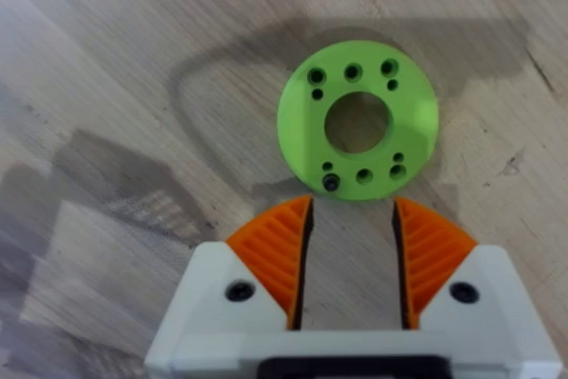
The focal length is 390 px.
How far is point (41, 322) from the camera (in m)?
0.260
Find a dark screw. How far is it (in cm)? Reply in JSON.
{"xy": [331, 181], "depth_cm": 21.9}
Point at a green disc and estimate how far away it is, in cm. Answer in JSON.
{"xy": [409, 116], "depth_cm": 20.9}
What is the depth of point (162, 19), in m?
0.203
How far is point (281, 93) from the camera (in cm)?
22.0
